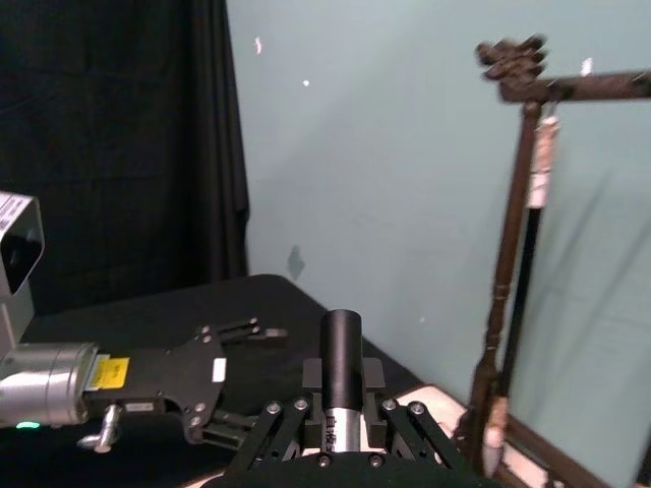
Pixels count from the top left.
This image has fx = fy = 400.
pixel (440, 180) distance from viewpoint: 455 millimetres
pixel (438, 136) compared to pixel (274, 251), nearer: pixel (438, 136)
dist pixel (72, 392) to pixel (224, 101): 732 millimetres
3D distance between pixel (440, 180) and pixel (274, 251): 488 millimetres
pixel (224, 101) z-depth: 875 millimetres
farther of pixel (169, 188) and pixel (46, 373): pixel (169, 188)
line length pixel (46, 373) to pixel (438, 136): 423 millimetres
